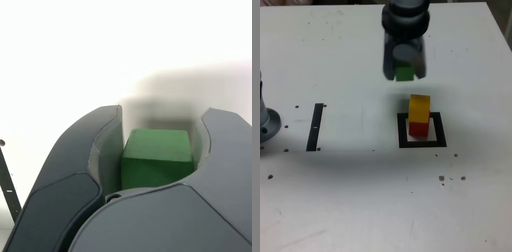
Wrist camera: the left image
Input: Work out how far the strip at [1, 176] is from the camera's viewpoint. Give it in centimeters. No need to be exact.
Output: About 27 cm
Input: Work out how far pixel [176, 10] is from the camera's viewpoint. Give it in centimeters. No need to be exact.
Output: About 18 cm
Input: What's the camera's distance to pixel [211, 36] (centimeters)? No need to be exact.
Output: About 19 cm
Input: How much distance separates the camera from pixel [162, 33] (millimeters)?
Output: About 189 mm
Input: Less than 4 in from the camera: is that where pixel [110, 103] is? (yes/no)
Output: No
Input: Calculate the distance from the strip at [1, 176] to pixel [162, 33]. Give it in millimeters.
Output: About 261 mm
